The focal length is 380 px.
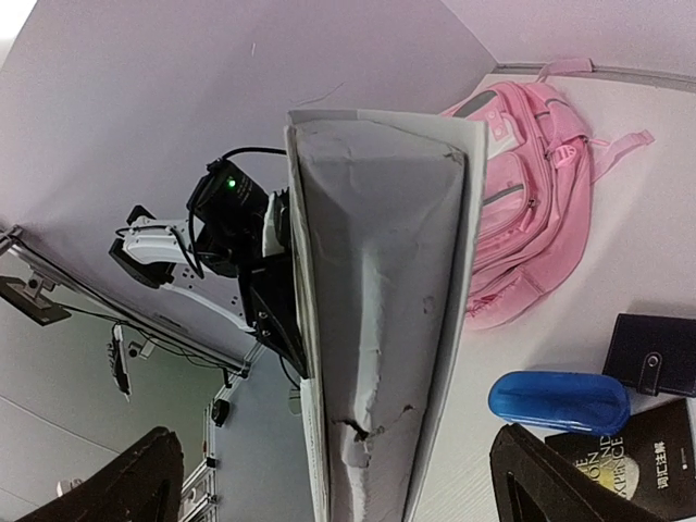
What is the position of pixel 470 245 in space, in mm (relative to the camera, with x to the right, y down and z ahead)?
(29, -4, 81)

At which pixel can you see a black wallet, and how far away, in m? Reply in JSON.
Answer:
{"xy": [653, 353], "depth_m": 0.260}

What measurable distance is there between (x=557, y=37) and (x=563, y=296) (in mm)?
510

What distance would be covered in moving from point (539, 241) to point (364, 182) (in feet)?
1.34

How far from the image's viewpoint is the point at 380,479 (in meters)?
0.11

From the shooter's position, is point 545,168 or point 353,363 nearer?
point 353,363

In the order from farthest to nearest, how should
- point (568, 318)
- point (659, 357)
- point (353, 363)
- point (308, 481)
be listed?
point (308, 481) → point (568, 318) → point (659, 357) → point (353, 363)

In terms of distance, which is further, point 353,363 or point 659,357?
point 659,357

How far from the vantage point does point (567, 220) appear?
411mm

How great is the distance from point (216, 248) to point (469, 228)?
0.35m

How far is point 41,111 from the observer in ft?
1.94

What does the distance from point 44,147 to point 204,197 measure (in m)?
0.65

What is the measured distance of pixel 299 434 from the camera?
67.1 cm

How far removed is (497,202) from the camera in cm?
46.9

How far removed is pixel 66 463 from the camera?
134.3 cm

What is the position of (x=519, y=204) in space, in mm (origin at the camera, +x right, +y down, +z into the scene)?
(229, -73, 438)

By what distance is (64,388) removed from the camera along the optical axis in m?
1.41

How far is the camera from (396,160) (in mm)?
72
